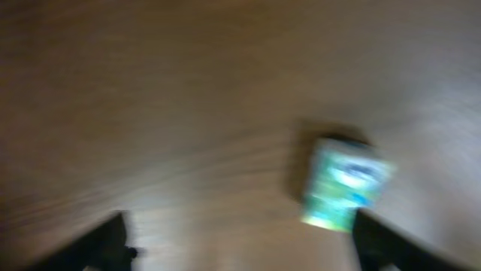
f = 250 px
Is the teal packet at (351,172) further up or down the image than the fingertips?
Up
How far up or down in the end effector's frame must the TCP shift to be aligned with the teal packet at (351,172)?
Down by 3.1 cm
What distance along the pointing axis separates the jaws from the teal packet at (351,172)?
7.9 cm
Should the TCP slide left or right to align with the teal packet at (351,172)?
Right
